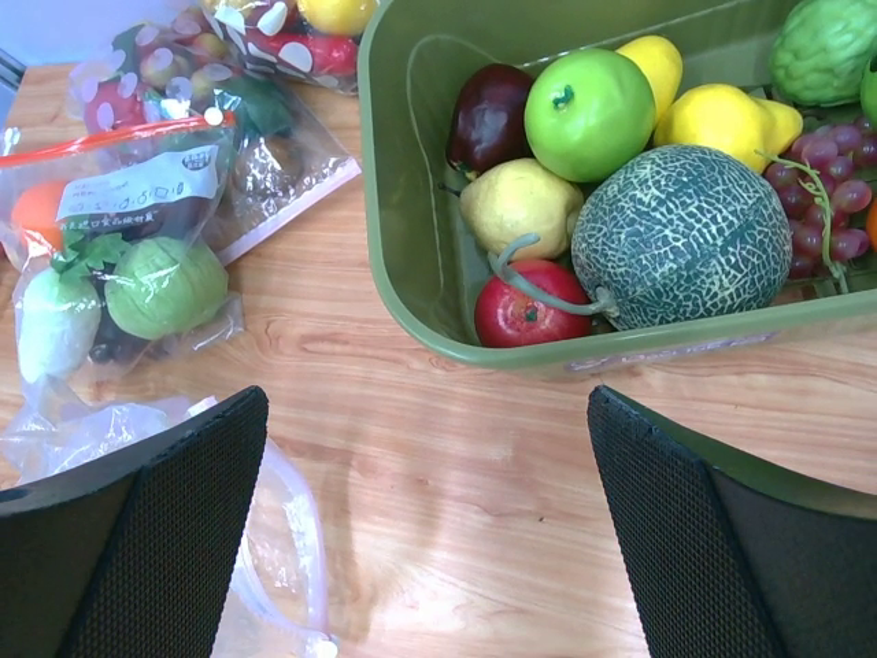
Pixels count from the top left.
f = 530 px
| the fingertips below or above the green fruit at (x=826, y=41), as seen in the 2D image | below |
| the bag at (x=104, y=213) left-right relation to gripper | left |
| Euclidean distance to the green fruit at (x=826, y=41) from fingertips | 36.5 centimeters |
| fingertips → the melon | 18.8 centimeters |
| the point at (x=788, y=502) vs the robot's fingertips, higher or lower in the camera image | lower |
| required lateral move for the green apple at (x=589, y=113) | right |
